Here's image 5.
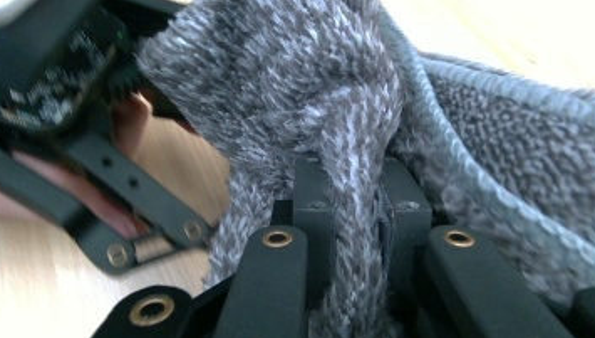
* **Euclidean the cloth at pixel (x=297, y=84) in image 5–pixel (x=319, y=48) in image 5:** 1 centimeter
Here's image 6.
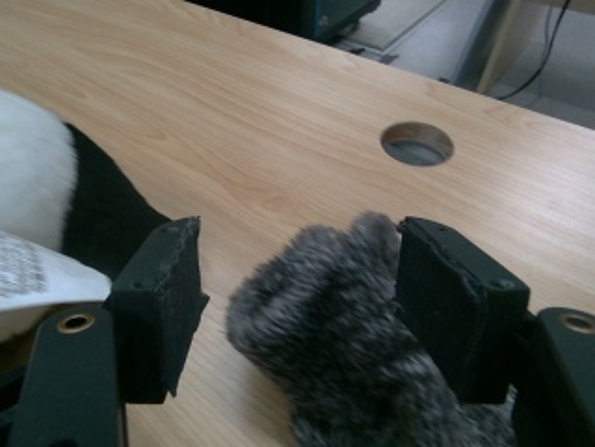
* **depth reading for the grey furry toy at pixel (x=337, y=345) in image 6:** 13 centimeters
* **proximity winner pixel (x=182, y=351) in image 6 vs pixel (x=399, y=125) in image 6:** pixel (x=182, y=351) in image 6
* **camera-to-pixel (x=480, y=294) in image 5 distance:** 6 centimeters
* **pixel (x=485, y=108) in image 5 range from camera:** 9 centimeters
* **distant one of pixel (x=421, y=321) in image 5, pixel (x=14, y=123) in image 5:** pixel (x=14, y=123) in image 5
